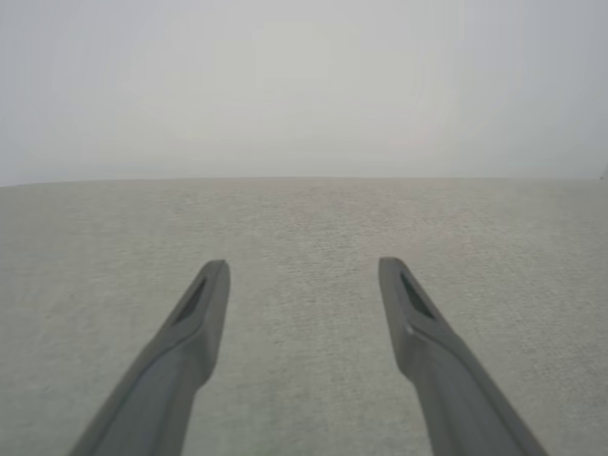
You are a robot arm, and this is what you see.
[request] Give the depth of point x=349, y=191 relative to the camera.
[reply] 364mm.
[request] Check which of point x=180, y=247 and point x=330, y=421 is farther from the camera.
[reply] Point x=180, y=247.
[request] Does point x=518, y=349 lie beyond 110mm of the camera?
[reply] Yes.
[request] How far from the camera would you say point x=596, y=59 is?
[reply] 555mm.
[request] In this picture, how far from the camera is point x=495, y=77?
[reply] 544mm.
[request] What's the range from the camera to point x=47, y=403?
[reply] 191mm.
